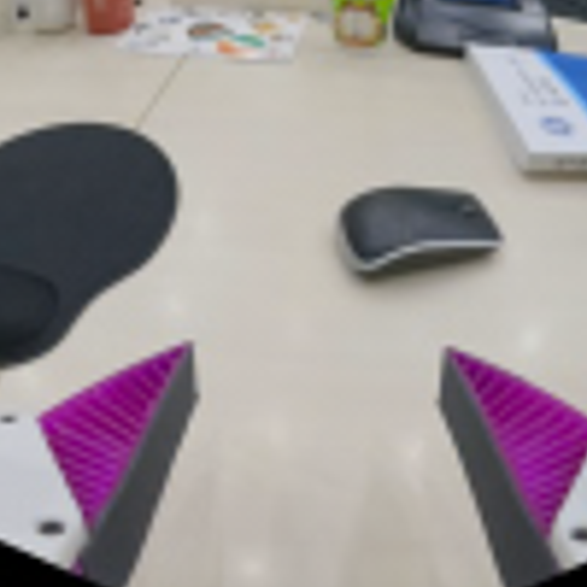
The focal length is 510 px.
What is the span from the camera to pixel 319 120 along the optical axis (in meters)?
0.427

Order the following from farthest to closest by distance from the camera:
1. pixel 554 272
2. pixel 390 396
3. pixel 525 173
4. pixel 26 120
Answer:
pixel 26 120
pixel 525 173
pixel 554 272
pixel 390 396

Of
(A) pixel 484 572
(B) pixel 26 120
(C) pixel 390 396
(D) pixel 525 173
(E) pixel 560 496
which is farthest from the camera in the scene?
(B) pixel 26 120

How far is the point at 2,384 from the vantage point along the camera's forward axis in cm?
25.9

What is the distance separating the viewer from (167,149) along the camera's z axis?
398 mm

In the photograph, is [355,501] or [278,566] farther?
[355,501]

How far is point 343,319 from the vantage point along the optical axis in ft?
0.980

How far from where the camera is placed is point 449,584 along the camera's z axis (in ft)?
0.661

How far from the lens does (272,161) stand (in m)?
0.390

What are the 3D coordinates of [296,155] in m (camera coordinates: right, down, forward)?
(0.002, -0.108, 0.395)

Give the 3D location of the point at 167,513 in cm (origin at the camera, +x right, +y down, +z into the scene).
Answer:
(-5.9, 10.9, 22.5)

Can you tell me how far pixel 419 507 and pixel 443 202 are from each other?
0.200 m

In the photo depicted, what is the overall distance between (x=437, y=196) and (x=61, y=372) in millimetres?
263

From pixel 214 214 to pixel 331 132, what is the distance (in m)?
0.136

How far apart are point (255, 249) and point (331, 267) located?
5.1 centimetres

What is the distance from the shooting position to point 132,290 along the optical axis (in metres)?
0.308

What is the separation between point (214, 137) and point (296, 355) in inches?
8.45

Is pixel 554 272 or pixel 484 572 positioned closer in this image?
pixel 484 572

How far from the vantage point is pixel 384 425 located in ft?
0.843

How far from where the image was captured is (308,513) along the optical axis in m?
0.228

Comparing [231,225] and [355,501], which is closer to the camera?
[355,501]

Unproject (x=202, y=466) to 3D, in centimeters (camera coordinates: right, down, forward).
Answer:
(-4.4, 8.8, 24.2)

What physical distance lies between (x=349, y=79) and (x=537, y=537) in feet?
1.554
